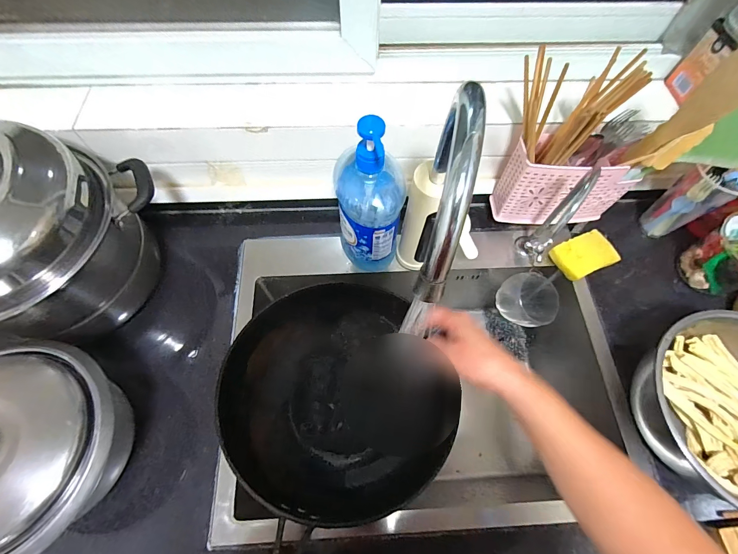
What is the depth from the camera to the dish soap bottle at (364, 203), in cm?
47.9
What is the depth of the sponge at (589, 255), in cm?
58.7
